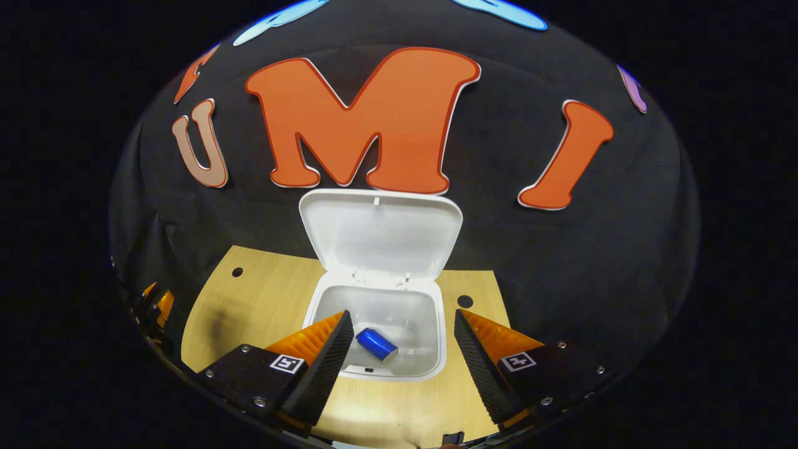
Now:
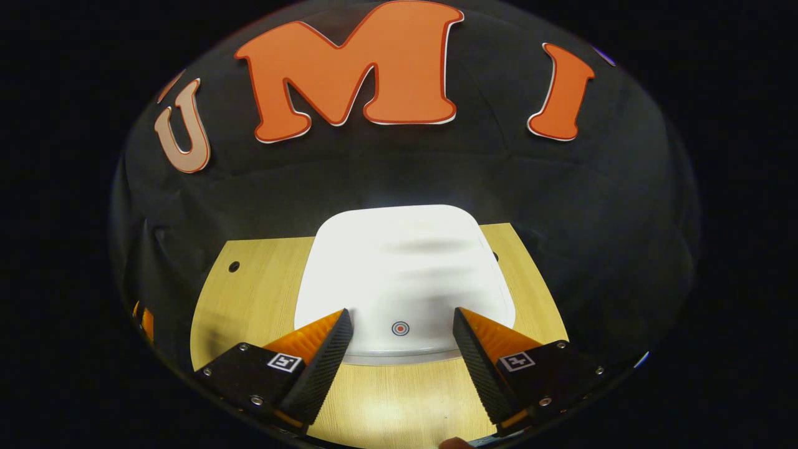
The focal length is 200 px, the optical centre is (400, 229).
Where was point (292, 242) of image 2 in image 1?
[294, 260]
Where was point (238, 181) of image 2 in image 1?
[252, 205]
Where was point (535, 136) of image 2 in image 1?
[523, 207]
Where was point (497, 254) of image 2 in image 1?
[473, 298]
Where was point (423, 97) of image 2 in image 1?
[420, 171]
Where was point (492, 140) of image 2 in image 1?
[481, 208]
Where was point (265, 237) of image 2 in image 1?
[269, 251]
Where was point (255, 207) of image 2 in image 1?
[265, 228]
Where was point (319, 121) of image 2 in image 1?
[327, 177]
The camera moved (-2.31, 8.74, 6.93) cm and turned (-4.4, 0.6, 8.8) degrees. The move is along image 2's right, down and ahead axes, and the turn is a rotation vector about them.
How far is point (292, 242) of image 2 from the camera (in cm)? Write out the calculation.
In image 1: (294, 260)
Lens distortion: too large to triangulate
Depth ≈ 58.9 cm
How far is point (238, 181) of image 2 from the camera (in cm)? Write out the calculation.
In image 1: (252, 205)
Lens distortion: too large to triangulate
Depth ≈ 34.5 cm
